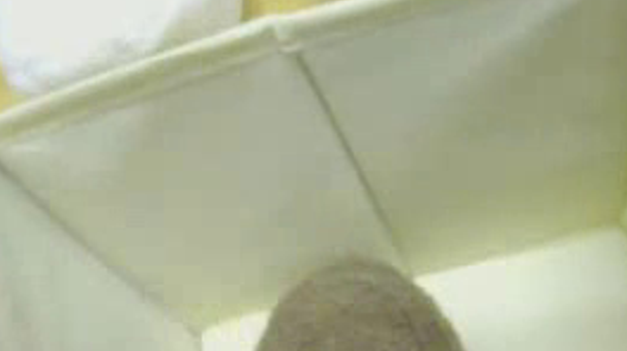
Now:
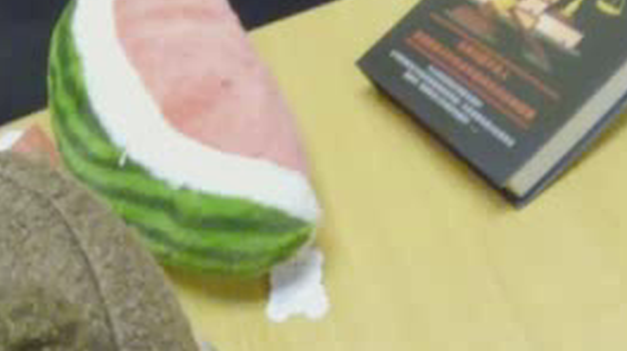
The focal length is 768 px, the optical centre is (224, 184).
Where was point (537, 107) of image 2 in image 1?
out of view
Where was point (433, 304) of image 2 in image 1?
out of view
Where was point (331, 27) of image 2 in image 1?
out of view
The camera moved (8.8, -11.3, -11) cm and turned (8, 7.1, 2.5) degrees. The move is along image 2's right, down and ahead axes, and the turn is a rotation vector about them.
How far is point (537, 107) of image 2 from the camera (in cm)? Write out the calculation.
Match in image 1: out of view, so can't triangulate
Estimated depth ≈ 44.8 cm
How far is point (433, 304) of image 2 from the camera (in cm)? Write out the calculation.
Match in image 1: out of view, so can't triangulate
Estimated depth ≈ 43.9 cm
